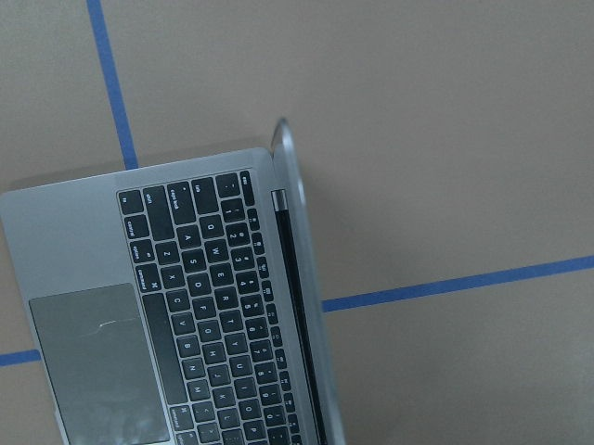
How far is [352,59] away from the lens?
318 millimetres

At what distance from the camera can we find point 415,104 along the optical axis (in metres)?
0.32

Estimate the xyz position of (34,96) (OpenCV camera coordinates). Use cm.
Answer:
(-19.8, -9.6, 32.4)

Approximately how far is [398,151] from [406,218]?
0.05m

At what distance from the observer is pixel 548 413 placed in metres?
0.36

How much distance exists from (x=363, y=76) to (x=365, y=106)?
0.071 feet

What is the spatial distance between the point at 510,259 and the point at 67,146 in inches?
13.92

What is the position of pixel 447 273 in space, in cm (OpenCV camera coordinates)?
(11.9, 3.9, 34.1)

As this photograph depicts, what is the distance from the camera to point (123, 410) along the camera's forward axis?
0.34 meters

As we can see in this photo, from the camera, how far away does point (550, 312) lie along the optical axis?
0.34m

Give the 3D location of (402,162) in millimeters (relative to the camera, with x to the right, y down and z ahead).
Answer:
(80, -47, 329)

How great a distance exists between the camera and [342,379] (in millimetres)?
355

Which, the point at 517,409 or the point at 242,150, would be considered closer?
the point at 242,150

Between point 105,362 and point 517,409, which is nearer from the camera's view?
point 105,362

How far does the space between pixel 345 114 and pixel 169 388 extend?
250 mm

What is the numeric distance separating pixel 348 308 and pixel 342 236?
0.06 m

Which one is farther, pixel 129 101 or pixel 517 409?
pixel 517 409

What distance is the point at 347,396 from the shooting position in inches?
14.06

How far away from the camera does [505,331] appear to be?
347mm

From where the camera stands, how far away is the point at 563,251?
33.6 centimetres

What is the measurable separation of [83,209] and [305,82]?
7.49 inches
